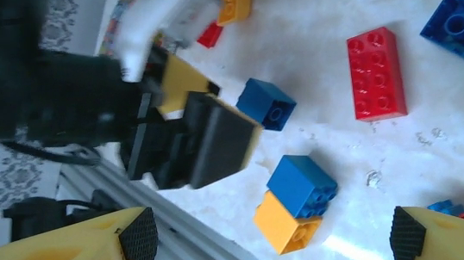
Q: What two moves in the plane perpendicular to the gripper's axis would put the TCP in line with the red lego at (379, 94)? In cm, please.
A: 7.4 to the right, 3.0 down
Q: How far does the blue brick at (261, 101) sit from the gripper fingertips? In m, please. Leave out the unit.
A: 0.206
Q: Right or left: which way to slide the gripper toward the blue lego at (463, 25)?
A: right
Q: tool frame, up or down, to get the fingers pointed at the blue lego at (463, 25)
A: up
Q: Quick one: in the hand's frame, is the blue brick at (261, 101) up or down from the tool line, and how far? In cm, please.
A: 6.1 down
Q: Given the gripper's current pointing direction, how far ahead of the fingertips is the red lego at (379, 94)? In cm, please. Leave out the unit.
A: 14.5
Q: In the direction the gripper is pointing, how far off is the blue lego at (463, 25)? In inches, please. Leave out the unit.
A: 5.3
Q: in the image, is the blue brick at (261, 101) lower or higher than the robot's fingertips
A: higher
